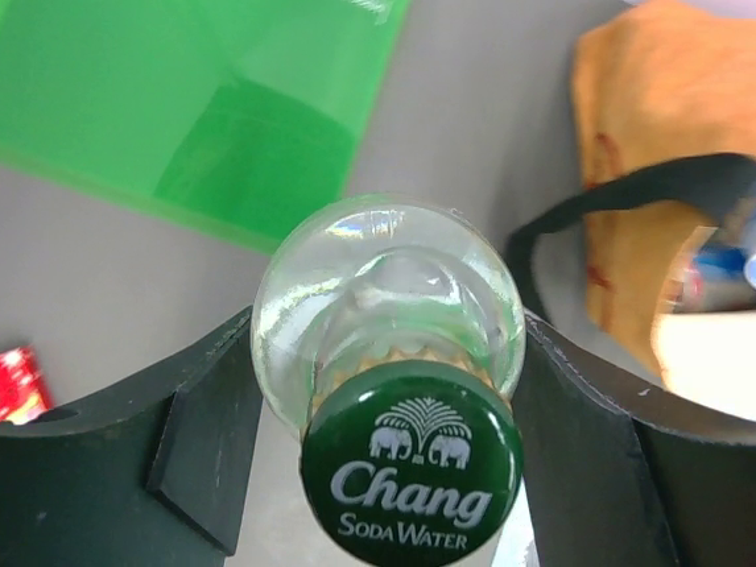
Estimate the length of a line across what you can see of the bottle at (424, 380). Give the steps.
Real size ~ 5.5 cm
Endpoints: (259, 380), (516, 380)
Apparent size = 516 - 259 = 257 px
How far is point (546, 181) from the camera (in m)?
0.47
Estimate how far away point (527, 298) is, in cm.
44.6
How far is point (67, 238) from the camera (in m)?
0.37
